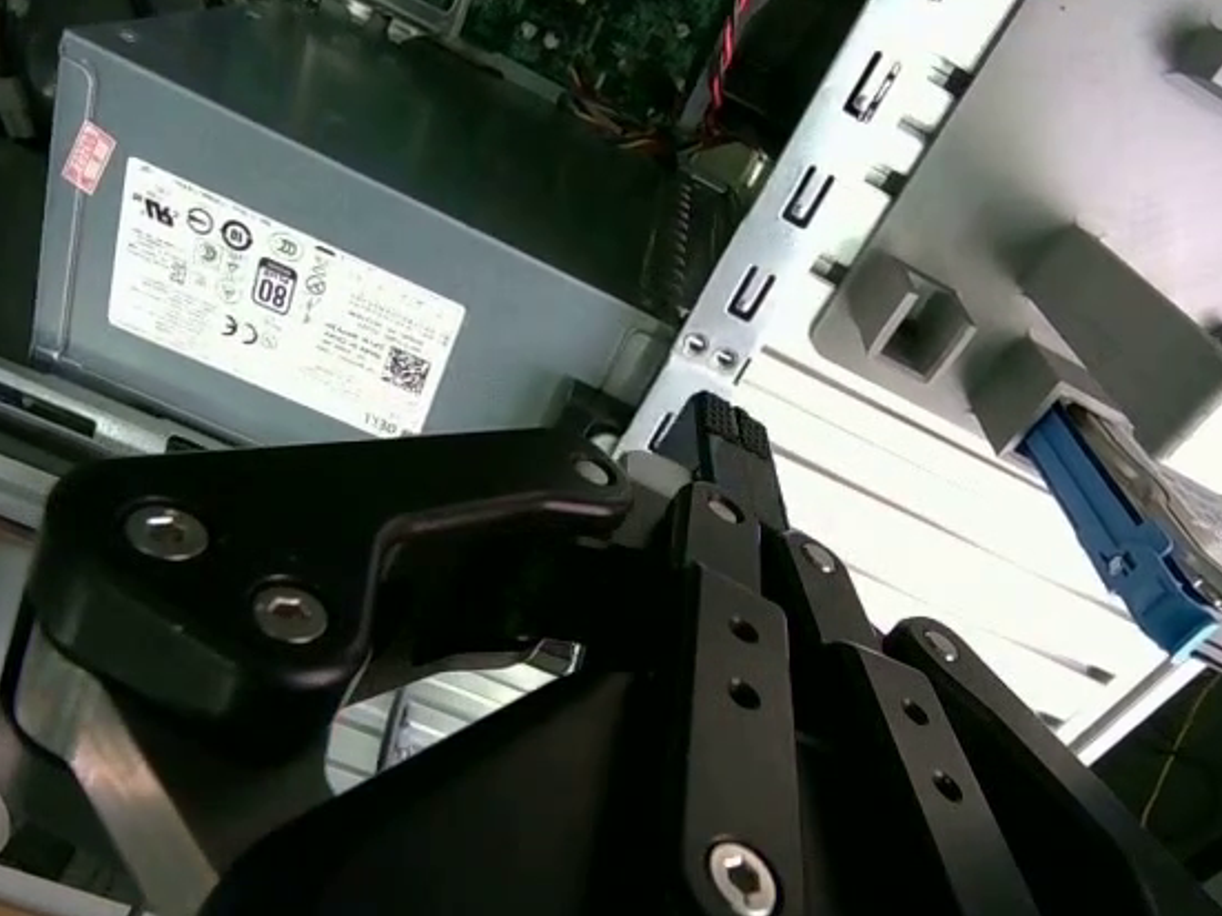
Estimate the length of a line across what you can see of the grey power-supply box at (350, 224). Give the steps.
Actual span ≈ 14.6 cm
Endpoints: (45, 219), (652, 229)
Span in pixels = √((652 - 45)² + (229 - 219)²) = 607 px
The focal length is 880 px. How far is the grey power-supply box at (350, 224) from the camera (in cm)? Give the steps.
Depth = focal length × actual span / span in pixels = 880 × 14.6 / 607 = 21.2 cm
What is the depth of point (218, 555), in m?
0.074
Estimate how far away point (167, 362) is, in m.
0.212
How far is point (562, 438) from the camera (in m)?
0.119
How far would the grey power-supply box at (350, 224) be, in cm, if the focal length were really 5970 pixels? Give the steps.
Depth = focal length × actual span / span in pixels = 5970 × 14.6 / 607 = 143.6 cm
